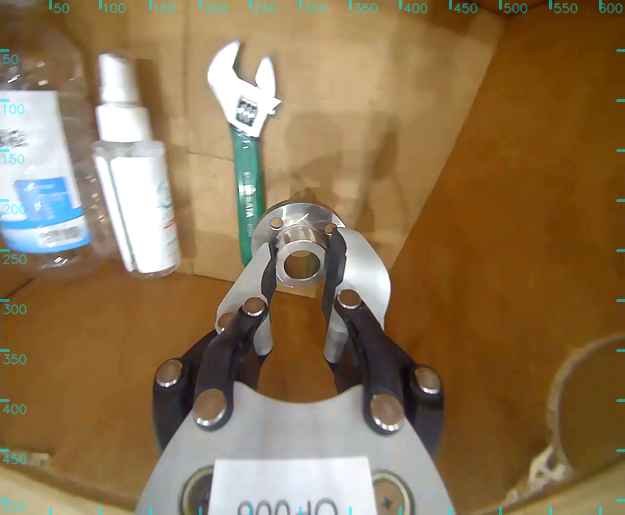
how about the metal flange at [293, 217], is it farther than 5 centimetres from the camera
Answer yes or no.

yes

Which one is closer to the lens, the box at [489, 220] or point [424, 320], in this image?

the box at [489, 220]

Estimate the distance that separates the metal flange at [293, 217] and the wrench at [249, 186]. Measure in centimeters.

5.1 centimetres

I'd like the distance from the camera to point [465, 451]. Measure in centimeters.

9.5 centimetres

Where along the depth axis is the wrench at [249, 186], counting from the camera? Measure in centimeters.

16.0 centimetres

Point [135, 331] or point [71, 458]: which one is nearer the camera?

point [71, 458]

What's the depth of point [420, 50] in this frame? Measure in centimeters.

12.3 centimetres

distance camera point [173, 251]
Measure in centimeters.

17.9 centimetres

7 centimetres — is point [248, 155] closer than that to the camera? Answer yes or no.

no

